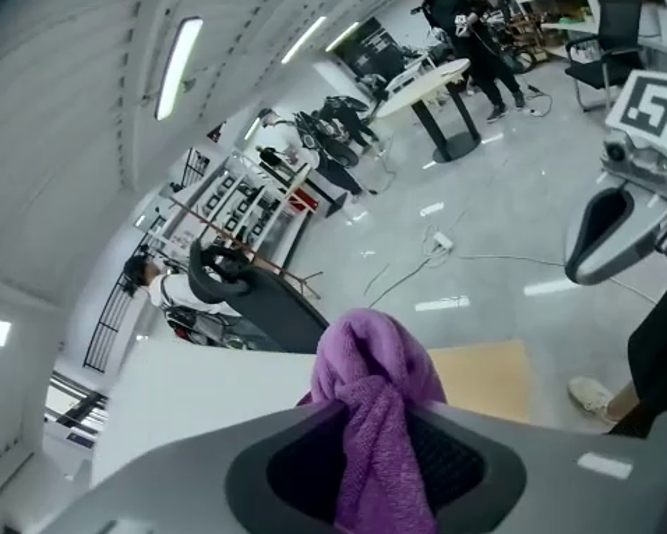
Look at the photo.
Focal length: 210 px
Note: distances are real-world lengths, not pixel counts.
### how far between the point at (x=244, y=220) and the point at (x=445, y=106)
12.0 feet

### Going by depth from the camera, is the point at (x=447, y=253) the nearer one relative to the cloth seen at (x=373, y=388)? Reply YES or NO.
NO

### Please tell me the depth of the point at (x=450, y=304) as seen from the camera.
3.6 feet

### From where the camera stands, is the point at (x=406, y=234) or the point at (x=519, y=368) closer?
the point at (x=519, y=368)

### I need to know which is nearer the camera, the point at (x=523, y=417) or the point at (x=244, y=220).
the point at (x=523, y=417)

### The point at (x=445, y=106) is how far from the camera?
8.8 feet

